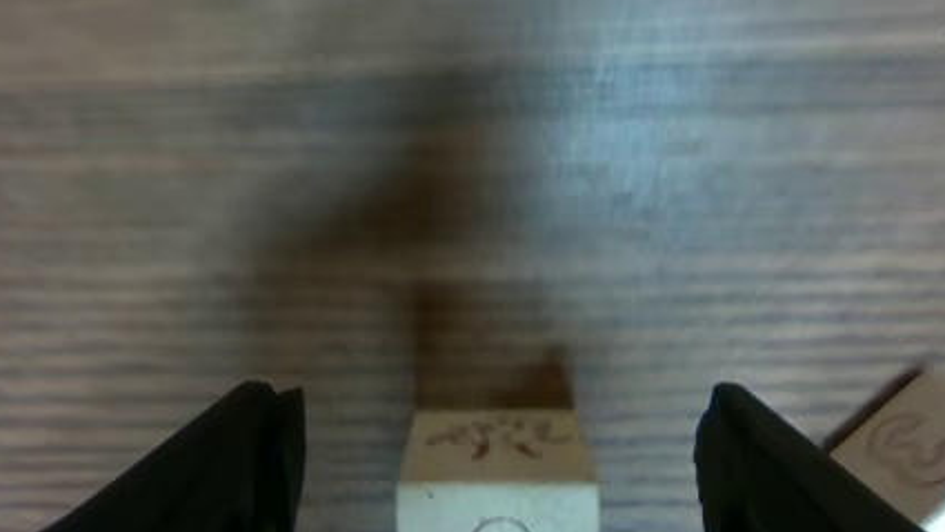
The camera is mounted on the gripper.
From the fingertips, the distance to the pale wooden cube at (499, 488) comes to 1.8 centimeters.
